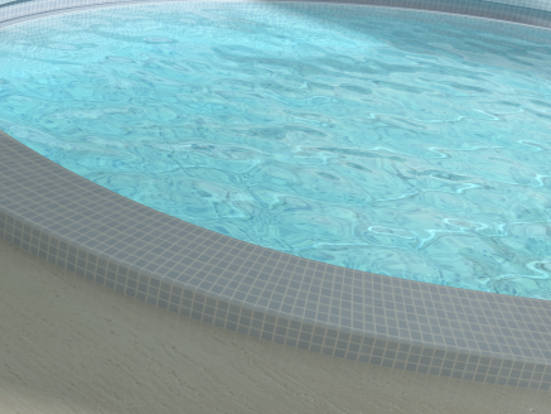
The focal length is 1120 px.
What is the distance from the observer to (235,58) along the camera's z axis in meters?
5.89

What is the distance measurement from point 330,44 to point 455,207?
7.35ft

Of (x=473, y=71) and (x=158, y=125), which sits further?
(x=473, y=71)

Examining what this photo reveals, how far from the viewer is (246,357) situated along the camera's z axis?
2.67 meters

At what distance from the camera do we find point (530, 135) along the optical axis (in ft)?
18.5

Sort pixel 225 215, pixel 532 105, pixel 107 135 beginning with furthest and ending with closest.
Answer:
pixel 532 105 → pixel 107 135 → pixel 225 215

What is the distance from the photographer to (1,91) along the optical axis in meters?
4.77

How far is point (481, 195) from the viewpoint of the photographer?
4.73 meters

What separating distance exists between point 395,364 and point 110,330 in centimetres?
70

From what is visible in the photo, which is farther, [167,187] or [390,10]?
[390,10]

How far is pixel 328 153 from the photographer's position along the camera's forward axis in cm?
484

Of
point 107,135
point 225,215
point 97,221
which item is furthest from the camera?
point 107,135

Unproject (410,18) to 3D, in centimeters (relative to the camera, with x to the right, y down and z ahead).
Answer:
(91, -127, 758)

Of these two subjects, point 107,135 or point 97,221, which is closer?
point 97,221

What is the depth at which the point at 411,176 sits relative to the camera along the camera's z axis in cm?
477

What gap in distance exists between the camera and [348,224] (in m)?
4.18

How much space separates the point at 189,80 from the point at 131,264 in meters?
2.70

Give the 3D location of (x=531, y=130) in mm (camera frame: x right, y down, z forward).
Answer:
(1311, -390, 5726)

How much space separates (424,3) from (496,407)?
18.4ft

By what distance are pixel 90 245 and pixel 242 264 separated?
1.31ft

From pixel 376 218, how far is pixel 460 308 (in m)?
1.35

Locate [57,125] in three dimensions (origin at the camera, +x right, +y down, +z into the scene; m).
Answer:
(-0.88, -0.33, 4.53)

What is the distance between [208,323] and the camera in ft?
9.12
